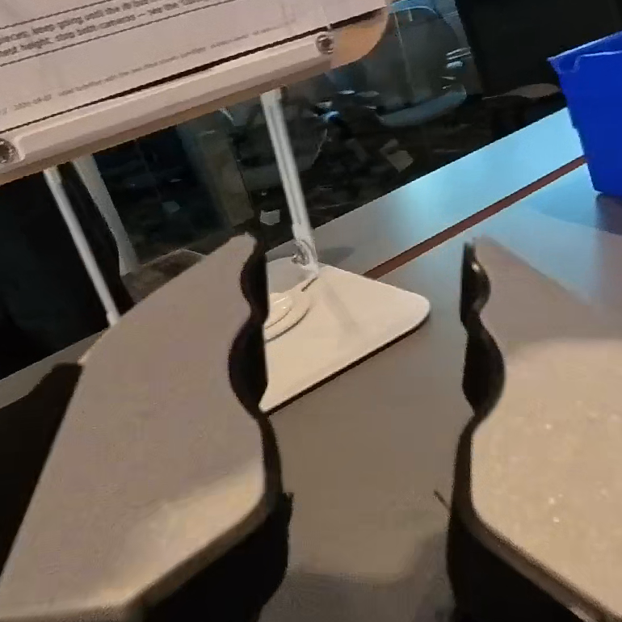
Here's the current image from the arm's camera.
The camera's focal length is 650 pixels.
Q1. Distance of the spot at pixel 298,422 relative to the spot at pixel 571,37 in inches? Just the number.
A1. 62.4

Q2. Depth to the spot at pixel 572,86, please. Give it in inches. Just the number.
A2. 16.9

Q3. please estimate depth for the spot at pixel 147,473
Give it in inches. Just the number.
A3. 3.1

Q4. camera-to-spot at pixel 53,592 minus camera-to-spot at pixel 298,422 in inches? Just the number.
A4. -10.0

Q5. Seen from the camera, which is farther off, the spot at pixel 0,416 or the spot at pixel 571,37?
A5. spot at pixel 571,37

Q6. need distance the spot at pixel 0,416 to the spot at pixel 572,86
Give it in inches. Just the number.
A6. 17.4

